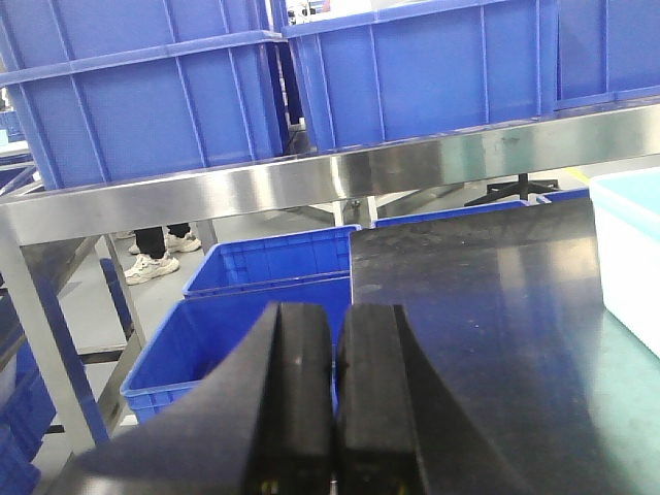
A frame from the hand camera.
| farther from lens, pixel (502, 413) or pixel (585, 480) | pixel (502, 413) |
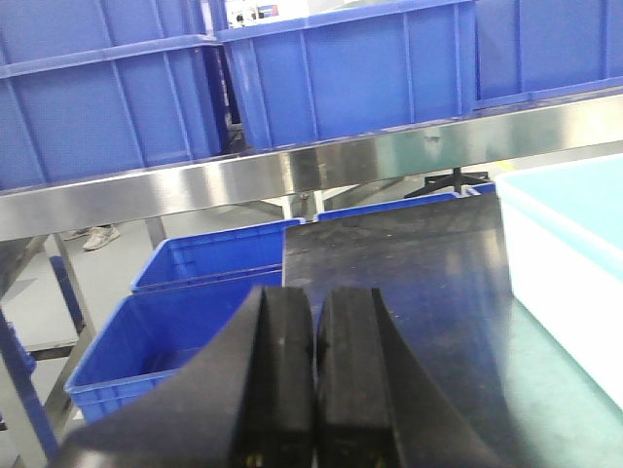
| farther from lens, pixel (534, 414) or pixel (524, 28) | pixel (524, 28) |
